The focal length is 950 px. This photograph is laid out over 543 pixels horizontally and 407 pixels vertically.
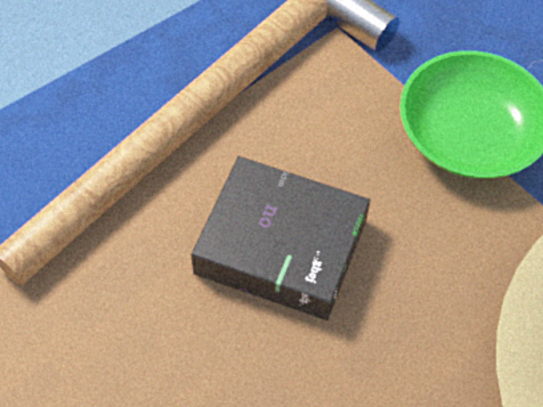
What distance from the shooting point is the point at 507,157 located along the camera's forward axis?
60.6 centimetres

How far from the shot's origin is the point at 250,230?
21.73 inches

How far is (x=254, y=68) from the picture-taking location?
623 millimetres

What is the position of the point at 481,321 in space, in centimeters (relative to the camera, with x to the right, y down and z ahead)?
(12.4, 6.9, 55.3)

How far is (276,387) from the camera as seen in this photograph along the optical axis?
1.740 feet

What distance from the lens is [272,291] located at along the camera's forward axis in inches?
21.48

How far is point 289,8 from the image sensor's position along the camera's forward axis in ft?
2.10

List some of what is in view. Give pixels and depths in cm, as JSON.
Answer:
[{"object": "hammer", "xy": [200, 101], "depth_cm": 60.3}, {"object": "box", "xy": [281, 237], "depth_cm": 55.0}]

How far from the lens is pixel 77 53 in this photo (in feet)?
5.47

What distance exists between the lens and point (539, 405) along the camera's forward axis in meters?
0.51
